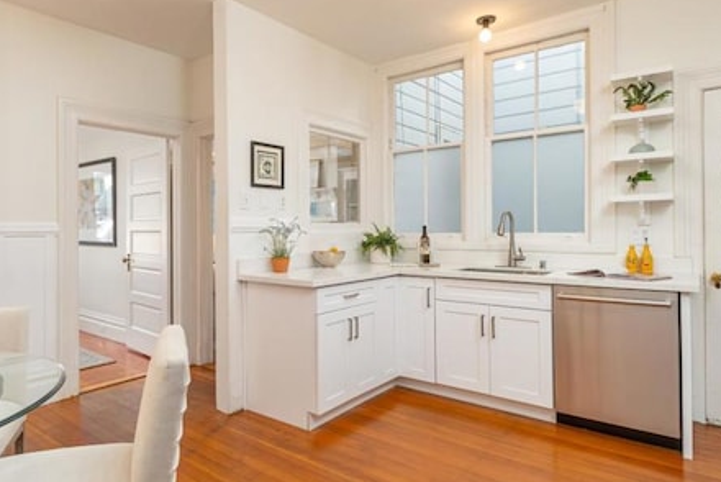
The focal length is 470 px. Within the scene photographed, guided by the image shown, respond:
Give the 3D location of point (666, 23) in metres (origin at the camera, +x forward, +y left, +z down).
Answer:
(3.13, -1.92, -1.39)

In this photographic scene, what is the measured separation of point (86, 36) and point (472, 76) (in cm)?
300

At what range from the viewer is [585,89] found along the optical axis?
11.3 feet

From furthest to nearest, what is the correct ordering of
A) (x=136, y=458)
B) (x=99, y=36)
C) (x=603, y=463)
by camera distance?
1. (x=99, y=36)
2. (x=603, y=463)
3. (x=136, y=458)

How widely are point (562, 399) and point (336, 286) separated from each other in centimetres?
149

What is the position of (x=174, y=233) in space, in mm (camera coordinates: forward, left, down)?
(3970, 1631, -69)

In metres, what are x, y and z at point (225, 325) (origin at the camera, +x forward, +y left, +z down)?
(3.03, 0.89, 0.54)

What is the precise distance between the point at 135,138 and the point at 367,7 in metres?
2.73

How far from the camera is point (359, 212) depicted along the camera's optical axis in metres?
4.21

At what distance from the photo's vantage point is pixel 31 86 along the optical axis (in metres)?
2.94

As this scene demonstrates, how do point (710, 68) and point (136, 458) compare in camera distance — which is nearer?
point (136, 458)

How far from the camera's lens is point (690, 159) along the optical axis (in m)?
3.11

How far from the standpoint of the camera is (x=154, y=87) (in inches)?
146

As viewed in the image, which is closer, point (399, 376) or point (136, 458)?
point (136, 458)

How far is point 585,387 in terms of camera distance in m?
2.95

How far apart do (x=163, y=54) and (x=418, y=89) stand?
224 cm

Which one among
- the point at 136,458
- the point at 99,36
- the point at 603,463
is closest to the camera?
the point at 136,458

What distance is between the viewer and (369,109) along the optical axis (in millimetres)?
4291

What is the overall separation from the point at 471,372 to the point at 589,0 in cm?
261

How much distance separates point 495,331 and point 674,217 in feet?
4.29

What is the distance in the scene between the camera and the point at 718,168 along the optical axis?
3.07 m

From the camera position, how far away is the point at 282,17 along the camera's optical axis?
3.22 metres

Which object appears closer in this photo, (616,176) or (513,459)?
(513,459)
